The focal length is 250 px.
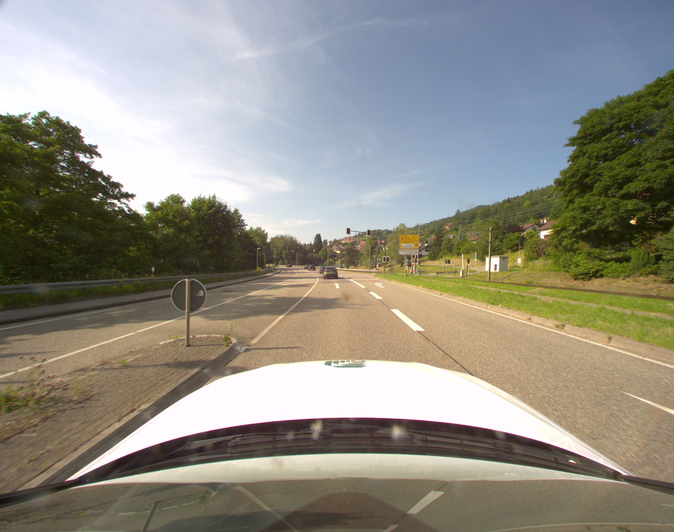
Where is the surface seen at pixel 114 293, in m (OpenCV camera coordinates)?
(-11.17, 1.40, 12.39)

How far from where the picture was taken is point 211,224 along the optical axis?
31717mm

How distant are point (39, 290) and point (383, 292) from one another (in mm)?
14695

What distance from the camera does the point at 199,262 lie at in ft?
101

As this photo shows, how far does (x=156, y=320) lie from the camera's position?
7.31 metres

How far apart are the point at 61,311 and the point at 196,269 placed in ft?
58.5

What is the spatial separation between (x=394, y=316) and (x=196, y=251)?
99.4 ft

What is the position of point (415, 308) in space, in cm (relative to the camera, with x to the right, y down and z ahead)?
(254, 150, 862)

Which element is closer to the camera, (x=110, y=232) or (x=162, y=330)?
(x=162, y=330)

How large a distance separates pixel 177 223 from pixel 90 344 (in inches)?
989

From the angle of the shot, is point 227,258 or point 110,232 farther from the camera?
point 227,258

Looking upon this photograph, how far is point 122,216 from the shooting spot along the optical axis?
71.6 ft

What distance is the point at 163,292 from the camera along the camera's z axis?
14588 mm

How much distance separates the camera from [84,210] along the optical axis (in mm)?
16985

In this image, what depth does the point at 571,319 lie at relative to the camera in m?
5.98

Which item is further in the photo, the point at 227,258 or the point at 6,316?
the point at 227,258

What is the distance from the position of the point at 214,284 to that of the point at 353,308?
16712 mm

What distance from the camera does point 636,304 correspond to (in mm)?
8662

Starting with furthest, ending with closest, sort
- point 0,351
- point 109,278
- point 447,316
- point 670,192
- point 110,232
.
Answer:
point 670,192 → point 110,232 → point 109,278 → point 447,316 → point 0,351

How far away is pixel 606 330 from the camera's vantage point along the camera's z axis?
16.9ft

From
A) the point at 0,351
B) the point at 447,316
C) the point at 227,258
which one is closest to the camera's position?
the point at 0,351

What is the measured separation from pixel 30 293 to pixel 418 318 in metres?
14.0

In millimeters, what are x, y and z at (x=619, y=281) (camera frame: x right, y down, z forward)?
(25221, 1547, 22920)
